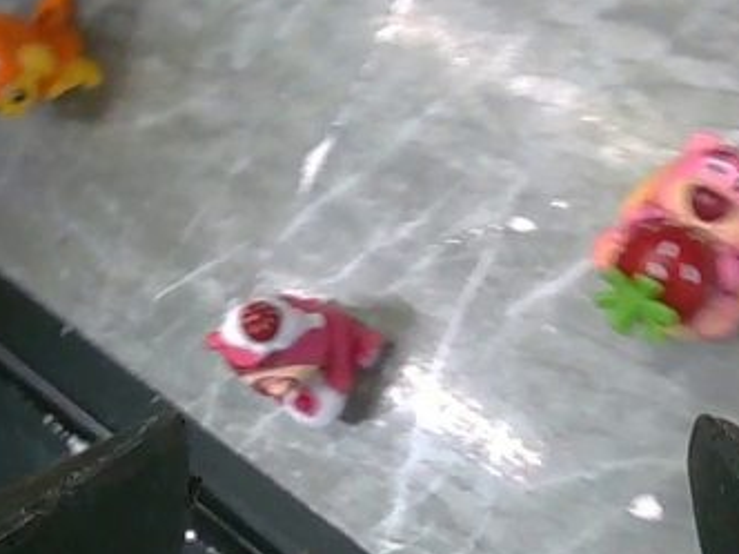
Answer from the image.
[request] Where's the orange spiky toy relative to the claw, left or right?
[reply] Left, as far as I can tell.
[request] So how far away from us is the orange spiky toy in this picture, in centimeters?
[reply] Roughly 33.0 centimetres.
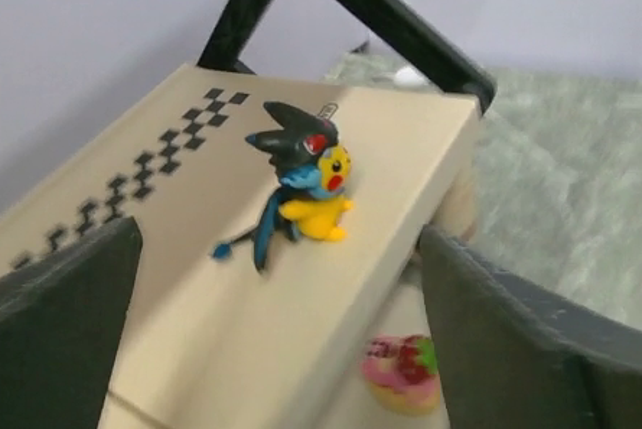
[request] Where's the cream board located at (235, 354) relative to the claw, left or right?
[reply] Left, as far as I can tell.
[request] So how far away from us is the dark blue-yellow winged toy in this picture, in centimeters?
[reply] Roughly 23.5 centimetres.
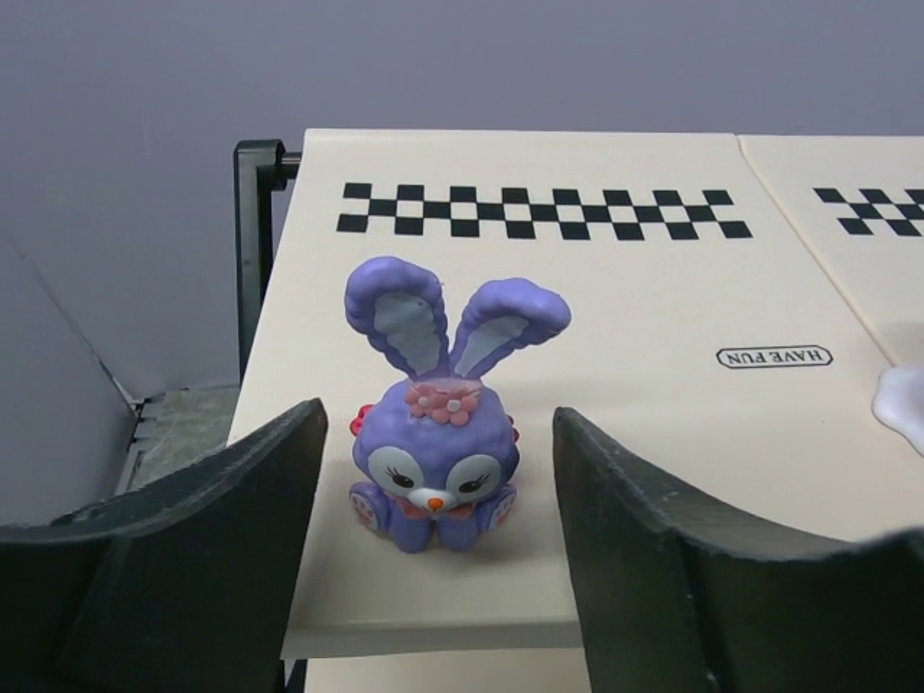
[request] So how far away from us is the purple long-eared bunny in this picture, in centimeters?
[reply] Roughly 12.1 centimetres.
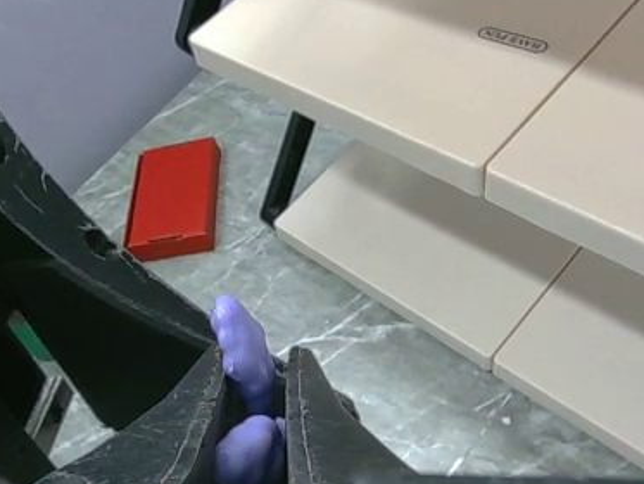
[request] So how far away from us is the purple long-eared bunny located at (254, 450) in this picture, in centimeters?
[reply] Roughly 11.6 centimetres.
